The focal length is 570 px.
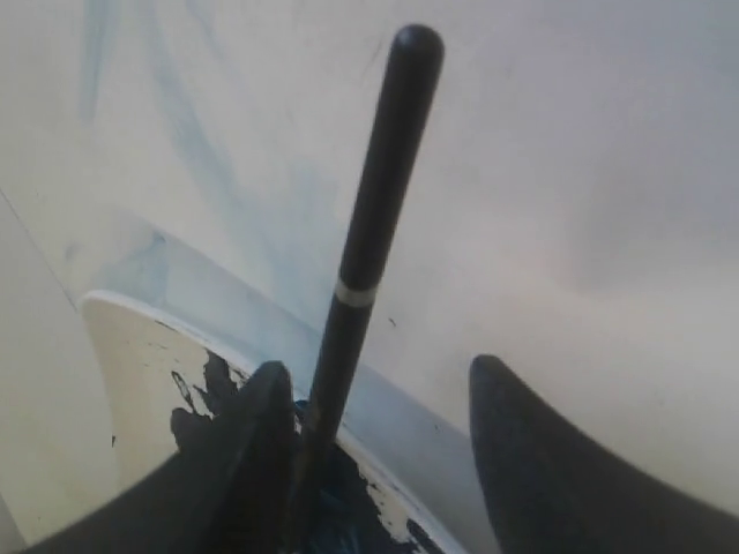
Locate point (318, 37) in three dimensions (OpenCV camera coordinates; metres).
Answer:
(-0.013, -0.055, 0.146)

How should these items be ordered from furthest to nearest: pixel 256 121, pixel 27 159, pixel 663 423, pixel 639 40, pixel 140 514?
pixel 27 159 → pixel 256 121 → pixel 663 423 → pixel 639 40 → pixel 140 514

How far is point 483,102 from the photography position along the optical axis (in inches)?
4.99

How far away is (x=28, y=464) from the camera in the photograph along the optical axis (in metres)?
0.619

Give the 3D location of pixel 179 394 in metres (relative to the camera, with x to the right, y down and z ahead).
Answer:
(-0.093, 0.070, 0.281)

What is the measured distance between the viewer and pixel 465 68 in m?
0.126

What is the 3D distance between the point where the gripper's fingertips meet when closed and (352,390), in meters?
0.087

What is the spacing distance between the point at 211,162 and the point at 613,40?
0.133 m

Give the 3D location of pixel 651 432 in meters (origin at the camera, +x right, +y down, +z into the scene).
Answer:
(0.068, 0.043, 0.138)

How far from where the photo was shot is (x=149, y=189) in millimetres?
226

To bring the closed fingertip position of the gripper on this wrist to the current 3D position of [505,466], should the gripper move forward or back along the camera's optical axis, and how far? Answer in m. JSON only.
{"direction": "back", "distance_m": 0.038}

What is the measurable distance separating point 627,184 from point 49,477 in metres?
0.647

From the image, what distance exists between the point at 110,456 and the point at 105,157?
27.7 cm

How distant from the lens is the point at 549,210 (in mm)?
129

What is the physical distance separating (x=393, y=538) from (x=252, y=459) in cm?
16.1

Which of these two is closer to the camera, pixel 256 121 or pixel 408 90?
pixel 408 90

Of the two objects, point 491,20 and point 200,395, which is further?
point 200,395

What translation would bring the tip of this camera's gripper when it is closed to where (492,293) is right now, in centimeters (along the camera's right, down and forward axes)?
(3.1, -2.3, 2.8)

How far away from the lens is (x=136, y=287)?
271 millimetres

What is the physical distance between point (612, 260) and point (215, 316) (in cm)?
16.6

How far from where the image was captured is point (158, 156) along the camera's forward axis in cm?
21.2

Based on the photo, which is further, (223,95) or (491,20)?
(223,95)

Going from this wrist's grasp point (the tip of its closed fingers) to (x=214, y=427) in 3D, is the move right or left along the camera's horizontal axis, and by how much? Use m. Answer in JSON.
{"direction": "left", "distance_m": 0.027}

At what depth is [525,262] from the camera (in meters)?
0.138

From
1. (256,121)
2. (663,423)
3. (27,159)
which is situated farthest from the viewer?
(27,159)

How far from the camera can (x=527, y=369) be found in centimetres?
15.3

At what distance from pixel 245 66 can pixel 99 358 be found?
181 millimetres
